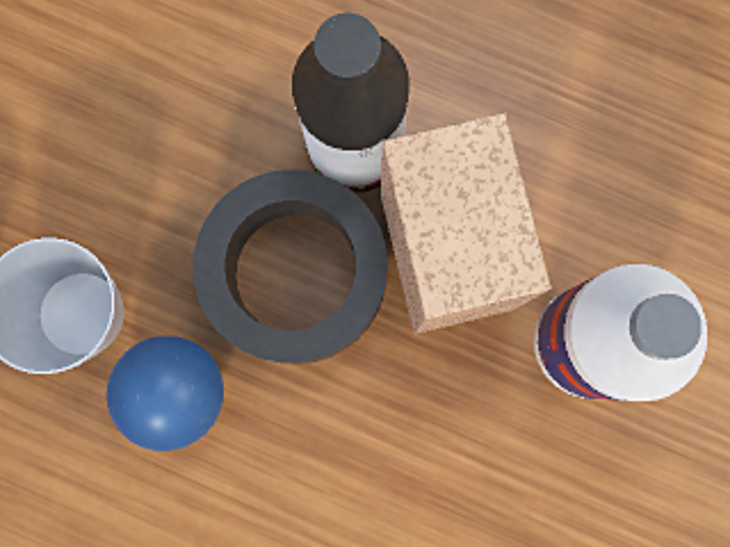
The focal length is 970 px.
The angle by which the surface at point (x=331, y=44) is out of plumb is 90°.
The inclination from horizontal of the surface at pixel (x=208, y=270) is 0°.
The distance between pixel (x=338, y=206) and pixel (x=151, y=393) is 0.149 meters.
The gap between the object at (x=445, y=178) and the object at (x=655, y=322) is 0.018 meters.
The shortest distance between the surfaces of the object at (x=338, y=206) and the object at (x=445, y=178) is 0.006 meters.
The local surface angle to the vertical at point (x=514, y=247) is 90°.
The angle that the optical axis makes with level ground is 83°.
